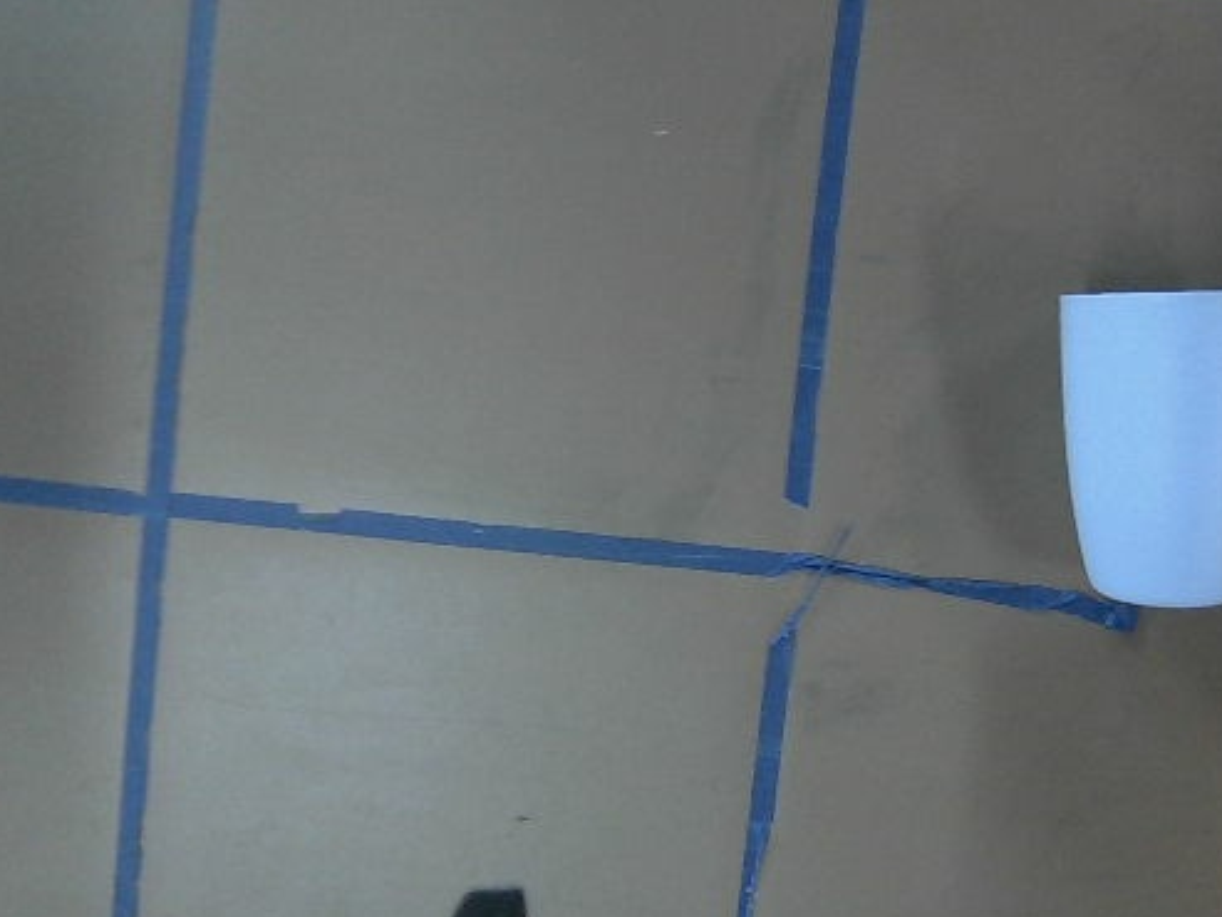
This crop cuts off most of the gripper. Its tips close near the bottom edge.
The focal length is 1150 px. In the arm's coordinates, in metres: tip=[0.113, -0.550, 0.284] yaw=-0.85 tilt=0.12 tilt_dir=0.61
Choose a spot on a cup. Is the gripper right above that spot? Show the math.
Cup: at (1173, 375)
Where the gripper would land: (815, 655)
Error right in the image ~ 0.117 m
Error up in the image ~ 0.098 m
Image right, in the arm's axes = (cos(yaw), sin(yaw)) = (cos(-0.85), sin(-0.85)) = (0.660, -0.751)
Image up, in the arm's axes = (-sin(yaw), cos(yaw)) = (0.751, 0.660)
Move = error right * image right + error up * image up = 0.117 * (0.660, -0.751) + 0.098 * (0.751, 0.660) = (0.151, -0.023) m
Target = tip + move = (0.113, -0.550) + (0.151, -0.023) = (0.264, -0.573) m
Length of the move = sqrt(0.151**2 + (-0.023)**2) = 0.153 m
Lined up (within 0.02 m)? 0.153 >= 0.02, so no
